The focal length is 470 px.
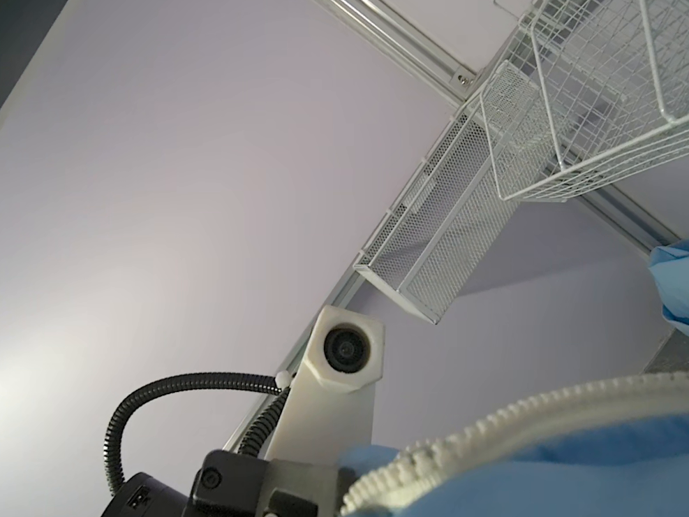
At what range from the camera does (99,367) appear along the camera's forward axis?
25.55 inches

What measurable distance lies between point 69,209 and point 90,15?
0.26m

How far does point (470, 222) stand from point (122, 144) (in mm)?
493

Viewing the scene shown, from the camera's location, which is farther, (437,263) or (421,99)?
(421,99)

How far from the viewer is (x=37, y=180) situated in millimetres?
663

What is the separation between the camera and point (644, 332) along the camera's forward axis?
68.5 cm

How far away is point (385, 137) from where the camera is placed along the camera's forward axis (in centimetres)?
67.9

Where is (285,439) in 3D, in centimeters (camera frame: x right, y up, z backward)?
(-2.6, -7.4, -19.6)

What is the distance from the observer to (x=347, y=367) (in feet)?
0.67

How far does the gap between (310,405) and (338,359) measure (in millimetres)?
23

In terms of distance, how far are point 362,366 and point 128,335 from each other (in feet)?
1.82

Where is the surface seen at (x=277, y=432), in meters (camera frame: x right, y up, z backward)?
(-0.030, -0.072, -0.197)

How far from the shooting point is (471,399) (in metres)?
0.68

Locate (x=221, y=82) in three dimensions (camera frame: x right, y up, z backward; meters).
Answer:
(-0.176, 0.229, -0.678)

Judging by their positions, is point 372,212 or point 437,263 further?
point 372,212

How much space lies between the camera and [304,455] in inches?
7.73

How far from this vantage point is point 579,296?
0.69 m

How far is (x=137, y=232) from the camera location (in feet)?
2.17

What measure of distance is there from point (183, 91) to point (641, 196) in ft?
2.11

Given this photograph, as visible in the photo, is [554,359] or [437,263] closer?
[437,263]

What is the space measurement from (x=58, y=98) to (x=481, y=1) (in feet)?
1.88
